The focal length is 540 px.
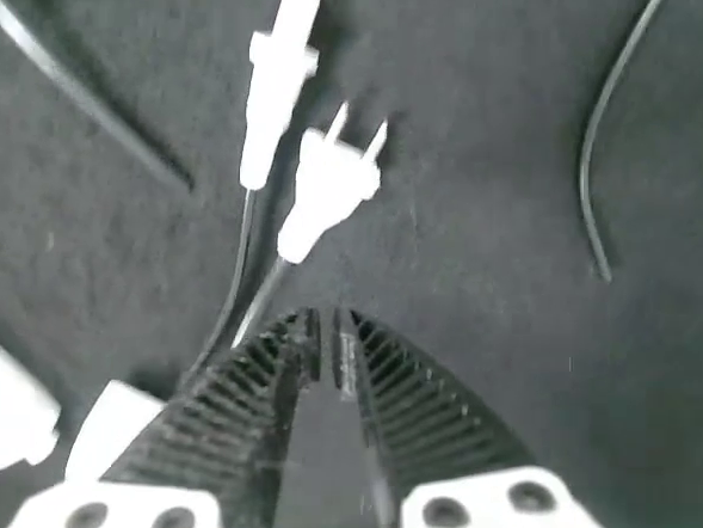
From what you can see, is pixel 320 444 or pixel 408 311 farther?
pixel 320 444

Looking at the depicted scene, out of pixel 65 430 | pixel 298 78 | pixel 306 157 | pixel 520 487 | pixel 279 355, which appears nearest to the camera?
pixel 520 487

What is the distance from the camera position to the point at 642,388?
0.683ft

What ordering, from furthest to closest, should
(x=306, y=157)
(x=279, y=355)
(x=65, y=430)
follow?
1. (x=65, y=430)
2. (x=306, y=157)
3. (x=279, y=355)

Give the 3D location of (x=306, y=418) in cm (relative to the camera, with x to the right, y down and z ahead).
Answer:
(-1.8, 6.3, 22.2)

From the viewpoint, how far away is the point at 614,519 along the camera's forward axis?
243 millimetres

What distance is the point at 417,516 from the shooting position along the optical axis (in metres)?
0.075

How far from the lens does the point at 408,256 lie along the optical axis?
0.607 ft

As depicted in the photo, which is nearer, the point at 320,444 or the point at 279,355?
the point at 279,355

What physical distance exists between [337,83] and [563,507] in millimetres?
124

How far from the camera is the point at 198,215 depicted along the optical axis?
18.0 centimetres

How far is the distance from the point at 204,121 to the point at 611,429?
192 millimetres

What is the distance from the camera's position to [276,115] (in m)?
0.151

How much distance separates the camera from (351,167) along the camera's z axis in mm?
168

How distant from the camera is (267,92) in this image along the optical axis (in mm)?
147

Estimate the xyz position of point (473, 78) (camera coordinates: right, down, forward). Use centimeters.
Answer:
(3.5, -5.4, 15.7)

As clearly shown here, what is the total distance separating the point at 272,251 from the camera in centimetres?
18.6

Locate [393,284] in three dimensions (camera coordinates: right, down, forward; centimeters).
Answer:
(1.5, 0.7, 19.1)

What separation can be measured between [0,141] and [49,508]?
138 millimetres

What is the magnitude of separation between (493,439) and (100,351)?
0.168 m

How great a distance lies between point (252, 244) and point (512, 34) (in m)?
0.104

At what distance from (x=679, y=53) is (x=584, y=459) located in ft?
0.520

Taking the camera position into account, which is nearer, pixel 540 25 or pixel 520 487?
pixel 520 487
